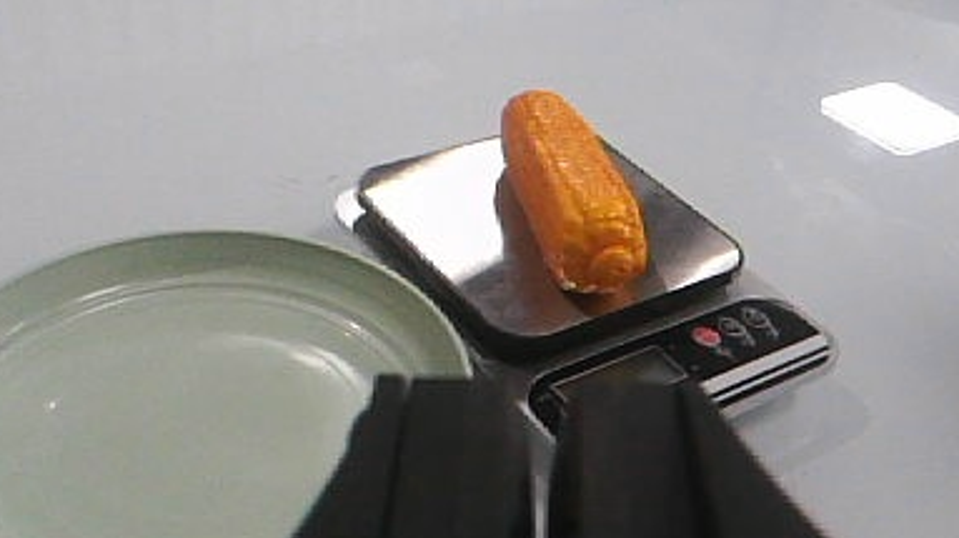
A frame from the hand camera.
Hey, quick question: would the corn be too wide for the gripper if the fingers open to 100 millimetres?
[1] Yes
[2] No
2
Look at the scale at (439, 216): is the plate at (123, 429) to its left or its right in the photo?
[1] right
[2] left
2
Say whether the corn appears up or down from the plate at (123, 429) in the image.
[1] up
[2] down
1
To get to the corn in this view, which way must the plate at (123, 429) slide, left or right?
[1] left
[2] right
2
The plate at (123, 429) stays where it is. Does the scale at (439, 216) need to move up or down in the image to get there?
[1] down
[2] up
1
